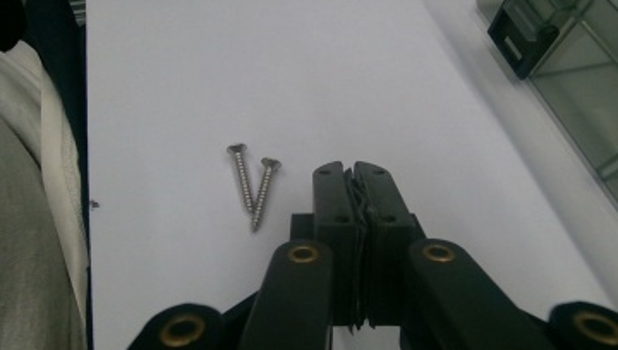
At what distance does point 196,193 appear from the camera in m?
0.12

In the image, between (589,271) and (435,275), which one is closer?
(435,275)

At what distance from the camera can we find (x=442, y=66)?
155mm

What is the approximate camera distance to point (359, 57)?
6.11 inches

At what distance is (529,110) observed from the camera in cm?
14.5

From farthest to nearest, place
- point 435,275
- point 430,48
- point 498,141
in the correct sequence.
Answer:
point 430,48 > point 498,141 > point 435,275

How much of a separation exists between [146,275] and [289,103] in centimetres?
7.6

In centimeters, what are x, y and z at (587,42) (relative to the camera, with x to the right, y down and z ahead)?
(9.1, -4.3, 11.8)

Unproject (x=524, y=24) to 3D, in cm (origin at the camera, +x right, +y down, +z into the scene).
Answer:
(7.9, -5.5, 13.3)

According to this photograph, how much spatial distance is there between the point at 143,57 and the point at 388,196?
0.394 feet

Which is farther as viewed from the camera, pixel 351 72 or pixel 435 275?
pixel 351 72

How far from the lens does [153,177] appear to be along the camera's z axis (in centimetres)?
12.6

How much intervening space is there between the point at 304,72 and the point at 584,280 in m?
0.12

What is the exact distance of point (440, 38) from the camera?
0.16 metres

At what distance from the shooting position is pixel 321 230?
0.07 meters

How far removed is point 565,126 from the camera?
5.43 inches

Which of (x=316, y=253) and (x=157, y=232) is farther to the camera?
(x=157, y=232)

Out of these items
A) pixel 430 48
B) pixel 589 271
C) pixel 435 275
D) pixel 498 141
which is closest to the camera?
pixel 435 275

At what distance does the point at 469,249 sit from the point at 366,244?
58 mm

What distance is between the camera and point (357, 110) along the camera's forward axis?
142mm

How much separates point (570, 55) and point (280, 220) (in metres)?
0.12

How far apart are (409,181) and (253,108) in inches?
2.48

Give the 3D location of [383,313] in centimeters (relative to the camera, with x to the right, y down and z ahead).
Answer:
(1.5, 2.8, 7.6)
